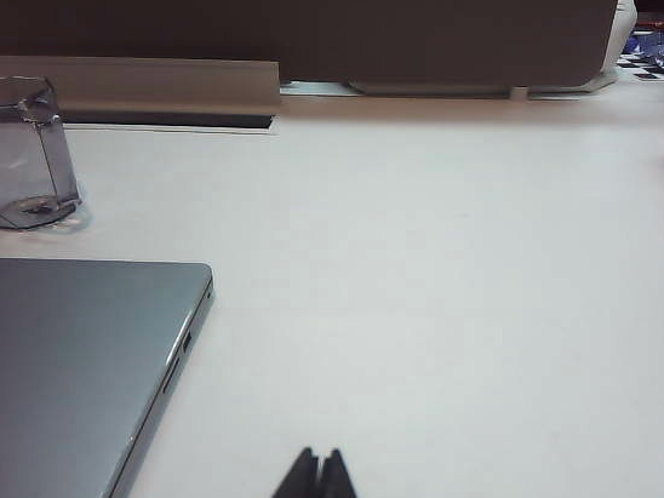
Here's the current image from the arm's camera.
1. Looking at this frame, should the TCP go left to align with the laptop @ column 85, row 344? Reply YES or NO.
YES.
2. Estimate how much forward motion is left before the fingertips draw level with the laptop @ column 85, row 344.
About 0.162 meters.
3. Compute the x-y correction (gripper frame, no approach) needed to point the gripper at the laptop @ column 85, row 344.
Left 0.148 meters, down 0.112 meters.
